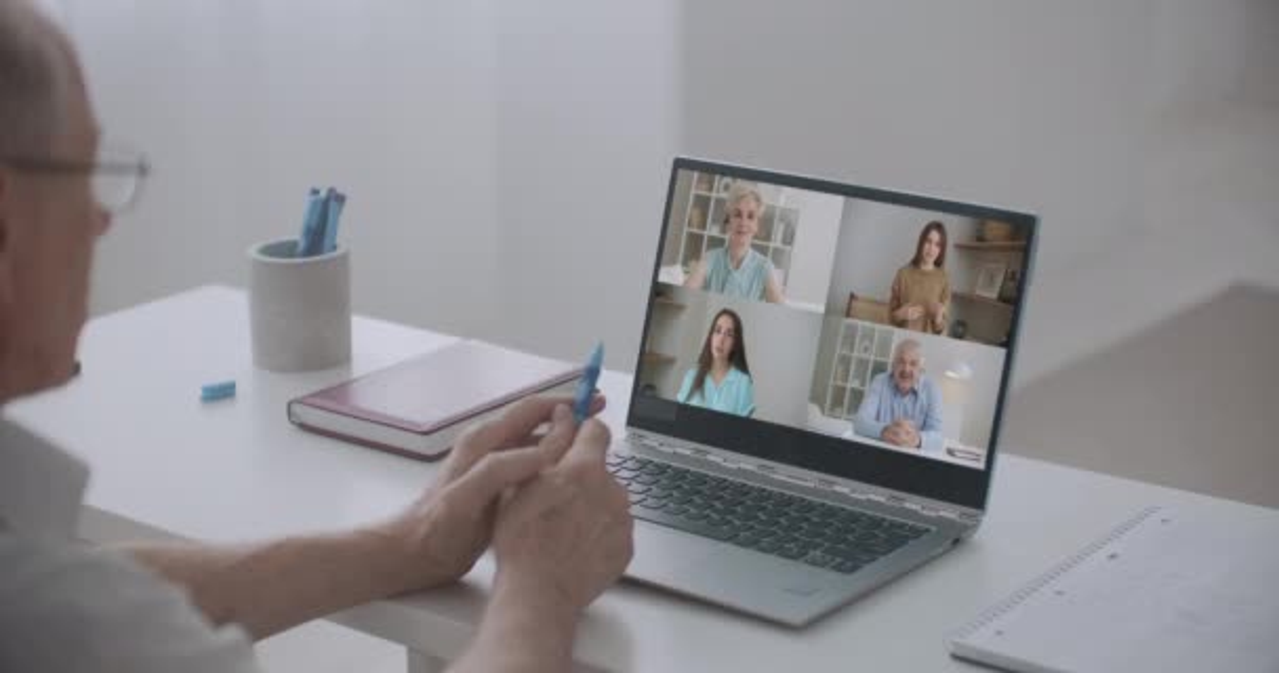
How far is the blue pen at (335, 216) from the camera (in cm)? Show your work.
Edges: (335, 187), (327, 253)
True size across the view ≈ 6.9 cm
Size in the image = √((335 - 327)² + (253 - 187)²) = 66 px
Focal length ≈ 1630 px
Distance = focal length × true size / size in the image = 1630 × 6.9 / 66 = 170.4 cm
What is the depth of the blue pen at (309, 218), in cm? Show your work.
Edges: (319, 187), (305, 257)
True size across the view ≈ 7.3 cm
Size in the image = √((319 - 305)² + (257 - 187)²) = 71 px
Distance = focal length × true size / size in the image = 1630 × 7.3 / 71 = 167.6 cm
